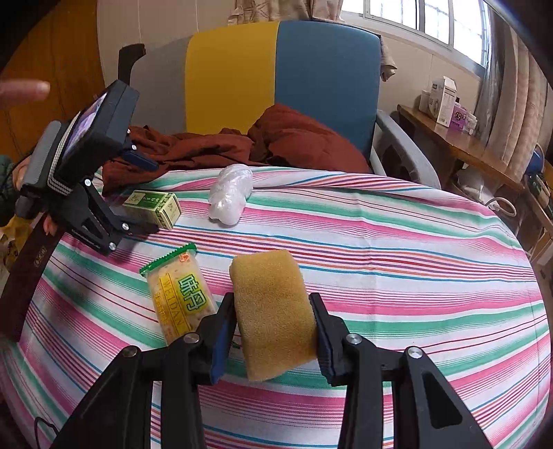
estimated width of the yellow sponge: 1.5 in
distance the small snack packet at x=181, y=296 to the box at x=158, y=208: 4.3 in
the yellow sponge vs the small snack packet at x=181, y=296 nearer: the yellow sponge
